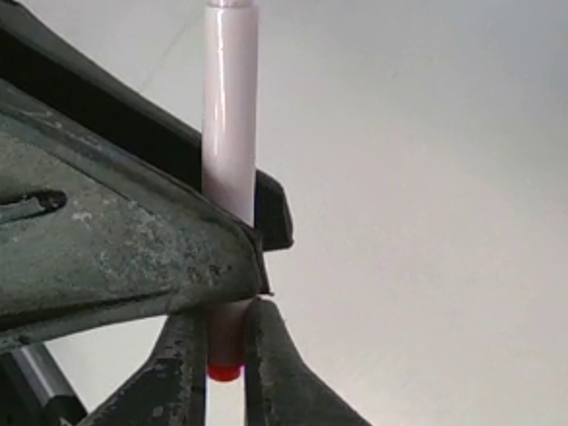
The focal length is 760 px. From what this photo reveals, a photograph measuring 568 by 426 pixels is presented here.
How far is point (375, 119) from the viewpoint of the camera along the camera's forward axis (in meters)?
0.324

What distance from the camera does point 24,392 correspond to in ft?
1.307

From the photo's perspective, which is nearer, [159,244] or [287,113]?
[159,244]

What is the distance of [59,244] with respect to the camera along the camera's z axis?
5.05 inches

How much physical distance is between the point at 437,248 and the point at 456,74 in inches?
2.79

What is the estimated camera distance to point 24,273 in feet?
0.430

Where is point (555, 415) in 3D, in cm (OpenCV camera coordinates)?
(9.2, 6.9, 26.3)

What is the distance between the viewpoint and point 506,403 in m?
0.272

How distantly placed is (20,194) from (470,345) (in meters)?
0.200

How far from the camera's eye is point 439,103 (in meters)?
0.310

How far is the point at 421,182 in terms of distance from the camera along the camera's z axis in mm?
307

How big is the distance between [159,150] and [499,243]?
17.3cm

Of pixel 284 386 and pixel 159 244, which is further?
pixel 159 244

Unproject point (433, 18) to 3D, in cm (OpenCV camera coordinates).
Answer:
(6.1, -8.1, 31.9)

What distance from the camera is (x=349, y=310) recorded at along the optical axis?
31.2cm

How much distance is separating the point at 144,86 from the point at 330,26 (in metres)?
0.113

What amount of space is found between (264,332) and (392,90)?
218 mm

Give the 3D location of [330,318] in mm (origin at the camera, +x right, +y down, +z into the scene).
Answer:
(19, 44, 316)

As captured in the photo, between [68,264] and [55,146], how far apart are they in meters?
0.021

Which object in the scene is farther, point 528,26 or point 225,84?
point 528,26

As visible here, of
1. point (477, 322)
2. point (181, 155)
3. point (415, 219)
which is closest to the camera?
point (181, 155)

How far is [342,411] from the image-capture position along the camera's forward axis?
0.092 m

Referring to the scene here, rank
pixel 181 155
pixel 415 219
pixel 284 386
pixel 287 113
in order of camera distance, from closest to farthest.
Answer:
pixel 284 386 → pixel 181 155 → pixel 415 219 → pixel 287 113
